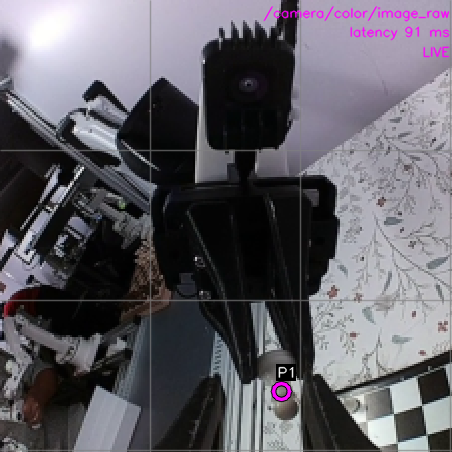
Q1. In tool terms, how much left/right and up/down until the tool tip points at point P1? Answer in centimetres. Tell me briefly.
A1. 0.7cm to the right and 0.3cm down, roughly.

